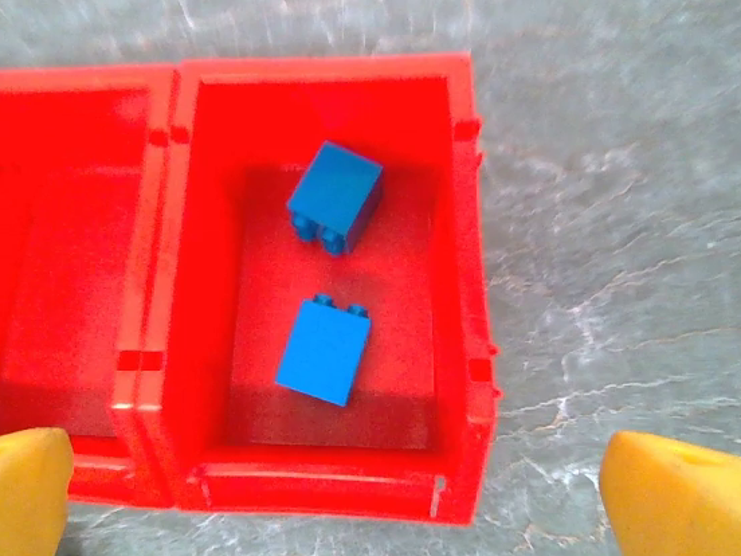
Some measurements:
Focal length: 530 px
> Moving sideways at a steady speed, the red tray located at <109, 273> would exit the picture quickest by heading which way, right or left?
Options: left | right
left
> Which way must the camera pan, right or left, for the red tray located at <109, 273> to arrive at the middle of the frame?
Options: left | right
left
